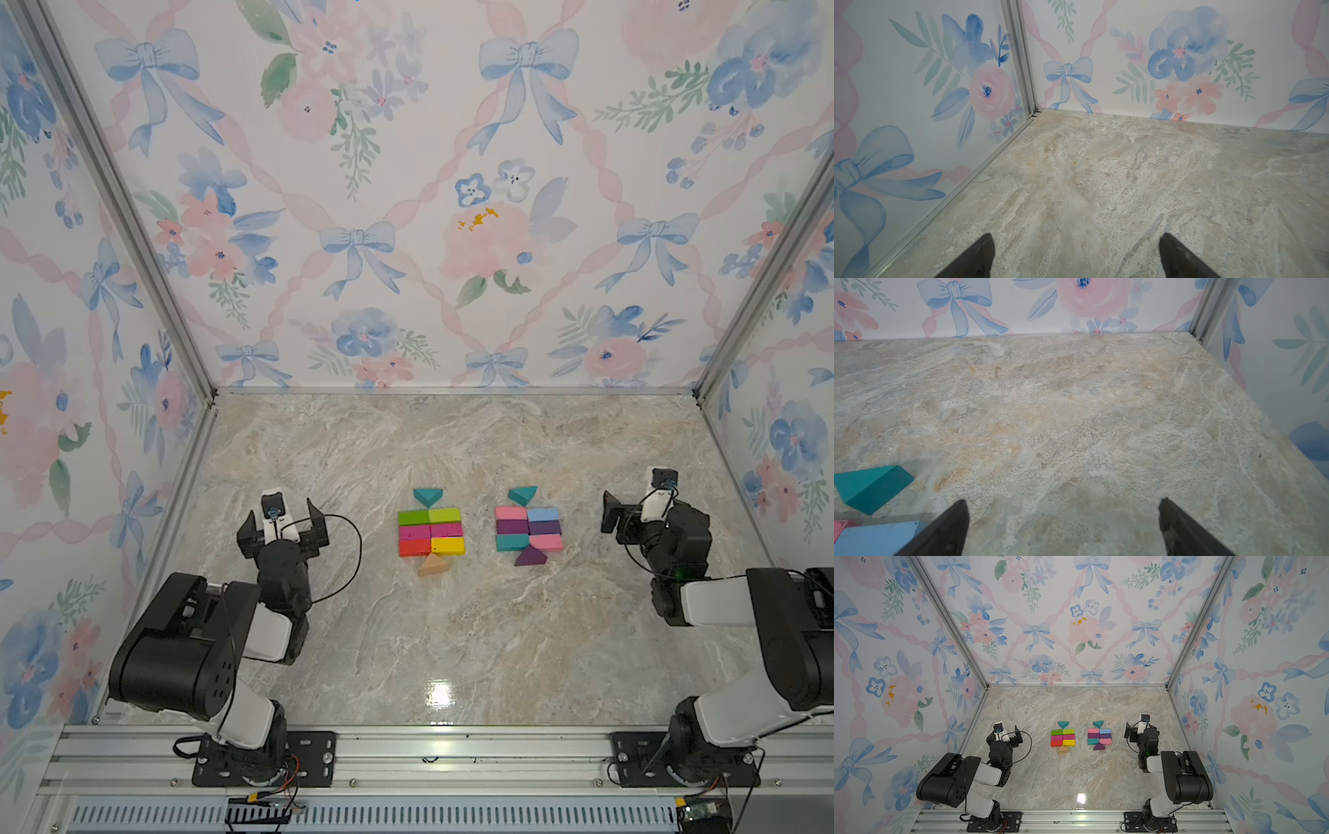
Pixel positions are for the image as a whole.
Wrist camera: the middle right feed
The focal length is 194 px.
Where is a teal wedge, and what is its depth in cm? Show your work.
Pixel: (872, 487)
Edges: (871, 468), (877, 510)
Span in the image = sqrt((877 - 871)^2 + (510 - 468)^2) = 42 px
Real span: about 3.8 cm
Distance from the camera = focal length * real span / span in the image = 194 * 3.8 / 42 = 17.6 cm
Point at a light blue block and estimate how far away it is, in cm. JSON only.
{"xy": [871, 543], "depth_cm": 15.1}
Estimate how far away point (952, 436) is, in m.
0.24
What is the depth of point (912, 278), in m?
0.37
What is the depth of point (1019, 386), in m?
0.30
